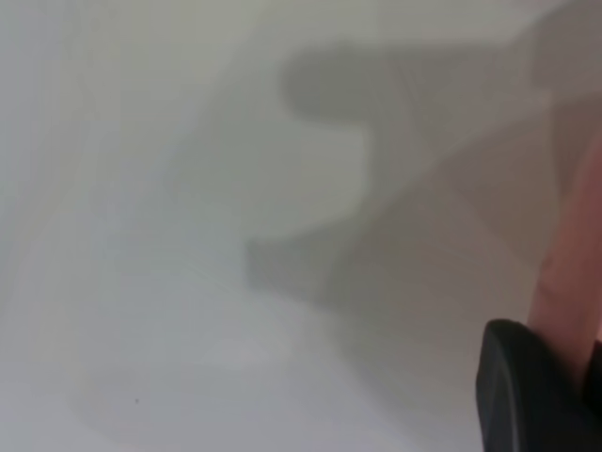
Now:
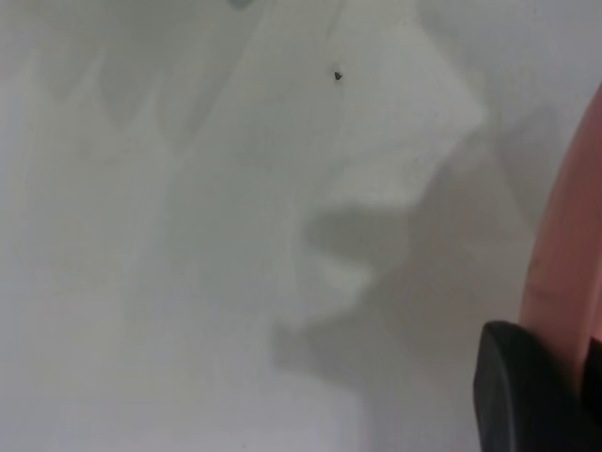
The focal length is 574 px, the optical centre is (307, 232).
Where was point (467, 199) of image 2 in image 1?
out of view
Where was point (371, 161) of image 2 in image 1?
out of view
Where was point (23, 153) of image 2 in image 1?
out of view
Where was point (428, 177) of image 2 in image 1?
out of view
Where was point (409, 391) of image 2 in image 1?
out of view
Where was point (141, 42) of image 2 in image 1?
out of view
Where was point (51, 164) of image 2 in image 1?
out of view
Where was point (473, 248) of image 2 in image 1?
out of view
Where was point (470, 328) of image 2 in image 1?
out of view
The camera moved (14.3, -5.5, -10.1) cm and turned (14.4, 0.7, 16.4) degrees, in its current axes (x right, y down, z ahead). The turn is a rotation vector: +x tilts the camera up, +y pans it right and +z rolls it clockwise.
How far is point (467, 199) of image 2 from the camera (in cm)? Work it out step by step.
Same point in image 1: out of view, so can't triangulate
Depth ≈ 33.1 cm
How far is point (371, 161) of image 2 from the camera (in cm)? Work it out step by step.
Same point in image 1: out of view, so can't triangulate
Depth ≈ 33.5 cm
